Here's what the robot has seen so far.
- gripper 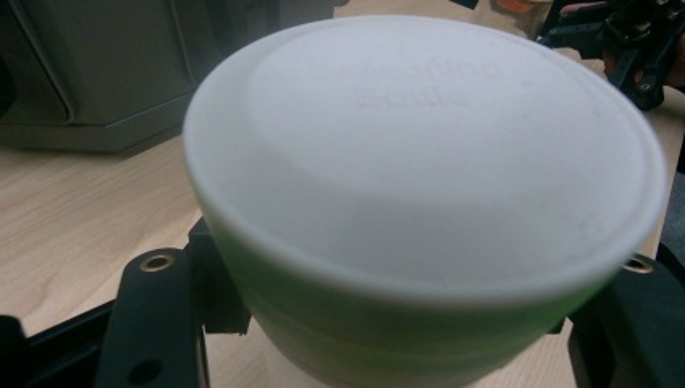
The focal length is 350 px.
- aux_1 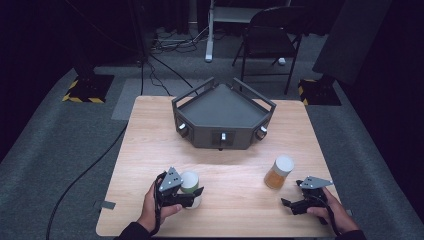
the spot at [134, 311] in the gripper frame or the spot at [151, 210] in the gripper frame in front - the spot at [134, 311] in the gripper frame
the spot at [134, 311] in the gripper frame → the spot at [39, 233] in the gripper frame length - 184 mm
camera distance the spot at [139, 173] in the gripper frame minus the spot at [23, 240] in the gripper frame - 35 mm
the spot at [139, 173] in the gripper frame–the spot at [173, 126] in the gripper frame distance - 49 mm
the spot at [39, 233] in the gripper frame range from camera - 192 mm
